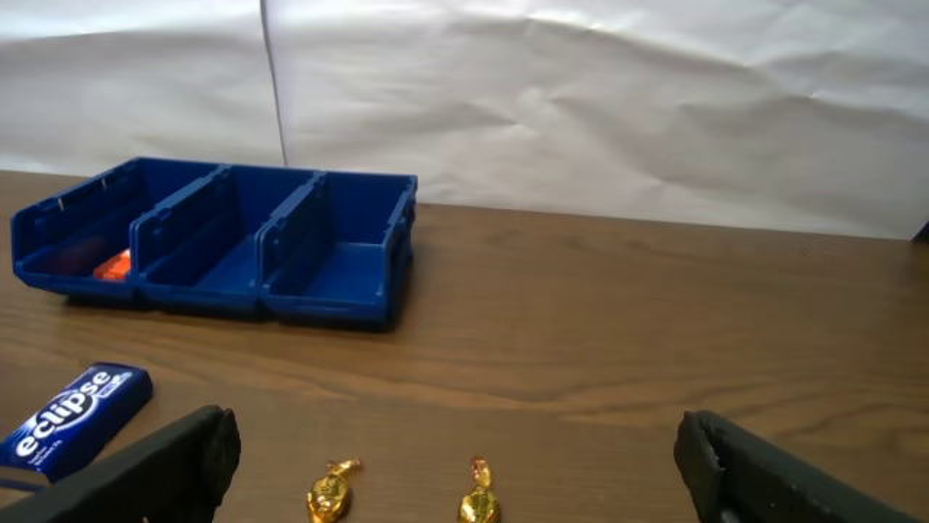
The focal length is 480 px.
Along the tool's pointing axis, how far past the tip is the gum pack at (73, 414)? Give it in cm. 12.0 centimeters
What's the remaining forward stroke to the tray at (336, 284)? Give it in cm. 30.3 centimeters
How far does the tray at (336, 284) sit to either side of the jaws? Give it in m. 0.122 meters left
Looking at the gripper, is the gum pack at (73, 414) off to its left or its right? Left
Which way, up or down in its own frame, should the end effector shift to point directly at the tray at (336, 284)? Down
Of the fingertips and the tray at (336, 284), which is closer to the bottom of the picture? The fingertips
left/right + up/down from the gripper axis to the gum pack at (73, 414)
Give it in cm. 22.5 centimeters left, 12.9 centimeters down
